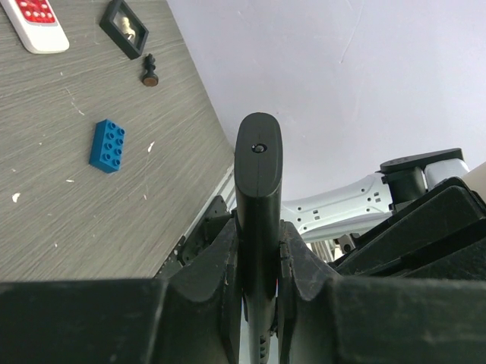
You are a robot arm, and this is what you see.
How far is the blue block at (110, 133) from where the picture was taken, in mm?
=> 427 mm.
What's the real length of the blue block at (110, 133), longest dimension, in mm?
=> 67 mm.
